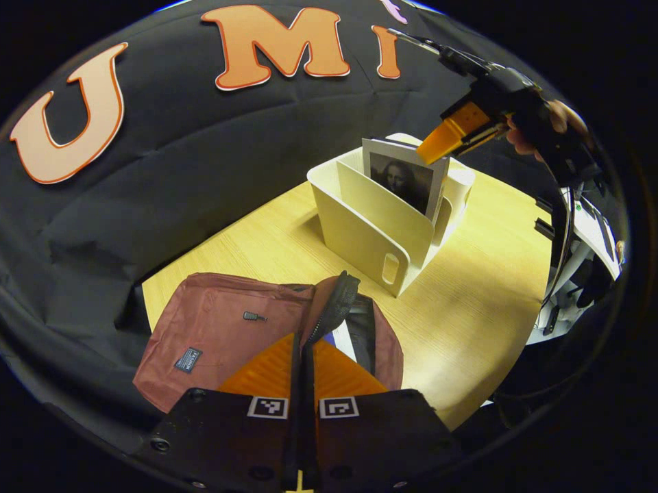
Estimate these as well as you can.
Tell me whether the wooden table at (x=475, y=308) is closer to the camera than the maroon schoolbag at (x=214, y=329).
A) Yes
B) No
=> B) No
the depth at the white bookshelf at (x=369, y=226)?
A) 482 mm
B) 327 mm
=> B) 327 mm
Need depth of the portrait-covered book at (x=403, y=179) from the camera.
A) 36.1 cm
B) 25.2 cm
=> A) 36.1 cm
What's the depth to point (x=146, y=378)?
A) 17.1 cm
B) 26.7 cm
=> A) 17.1 cm
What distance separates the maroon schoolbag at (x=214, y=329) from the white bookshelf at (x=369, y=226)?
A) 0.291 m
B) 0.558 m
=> A) 0.291 m
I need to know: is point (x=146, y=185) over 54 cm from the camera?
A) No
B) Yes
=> A) No
